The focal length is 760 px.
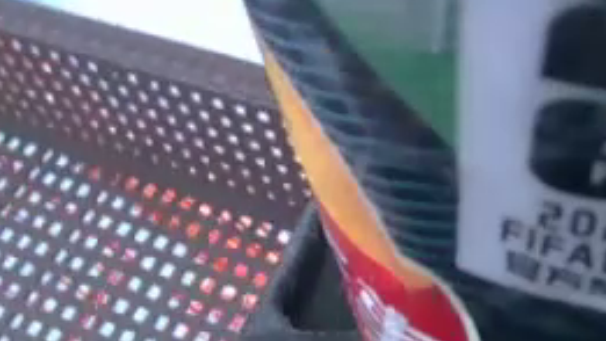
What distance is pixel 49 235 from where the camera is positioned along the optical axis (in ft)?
1.302

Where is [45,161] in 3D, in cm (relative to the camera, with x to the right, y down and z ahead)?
(-12.6, -0.5, 41.9)

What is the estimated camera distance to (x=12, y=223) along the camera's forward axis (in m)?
0.407

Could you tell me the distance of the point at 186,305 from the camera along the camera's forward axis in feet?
1.179

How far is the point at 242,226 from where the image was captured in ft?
1.221

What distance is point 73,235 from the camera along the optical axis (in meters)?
0.396

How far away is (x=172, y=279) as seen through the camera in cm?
36.7

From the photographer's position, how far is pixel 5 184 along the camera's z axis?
1.377ft

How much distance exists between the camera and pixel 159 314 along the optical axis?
1.185ft

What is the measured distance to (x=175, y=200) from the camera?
15.22 inches
